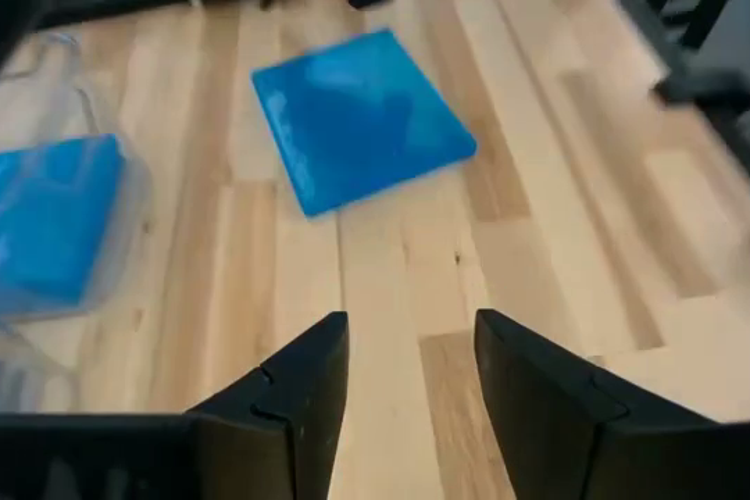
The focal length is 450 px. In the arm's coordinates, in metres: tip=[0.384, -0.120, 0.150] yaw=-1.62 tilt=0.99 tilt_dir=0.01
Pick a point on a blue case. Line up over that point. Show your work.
Blue case: at (368, 131)
Going straight down, the gripper lands at: (422, 467)
Error right in the image ≈ -0.030 m
Error up in the image ≈ 0.255 m
Image right, in the arm's axes = (cos(yaw), sin(yaw)) = (cos(-1.62), sin(-1.62)) = (-0.049, -0.999)
Image up, in the arm's axes = (-sin(yaw), cos(yaw)) = (0.999, -0.049)
Move = error right × image right + error up × image up = -0.030 × (-0.049, -0.999) + 0.255 × (0.999, -0.049) = (0.256, 0.017) m
Goal = tip + move = (0.384, -0.120) + (0.256, 0.017) = (0.640, -0.103) m
Distance to move = √(0.256² + 0.017²) = 0.257 m
Lined up to begin with (within 0.02 m)? 0.257 ≥ 0.02, so no
